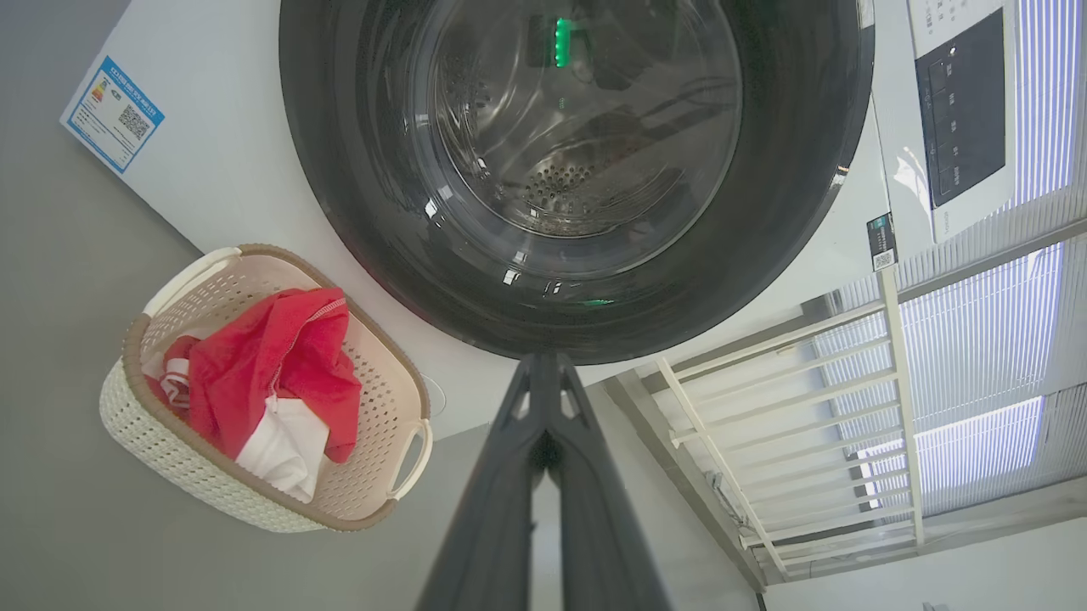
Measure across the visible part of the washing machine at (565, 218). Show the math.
Actual size: about 90.1 cm
Endpoints: (164, 218), (981, 218)
Size in the image = 981 - 164 = 817 px
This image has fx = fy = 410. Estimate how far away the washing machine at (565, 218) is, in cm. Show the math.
Distance from the camera = focal length * actual size / size in the image = 410 * 90.1 / 817 = 45.2 cm
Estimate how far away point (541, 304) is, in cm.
49.5
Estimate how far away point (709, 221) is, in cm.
41.9
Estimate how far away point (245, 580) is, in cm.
41.5
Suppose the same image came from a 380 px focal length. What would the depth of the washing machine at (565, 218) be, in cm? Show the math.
Distance from the camera = focal length * actual size / size in the image = 380 * 90.1 / 817 = 41.9 cm
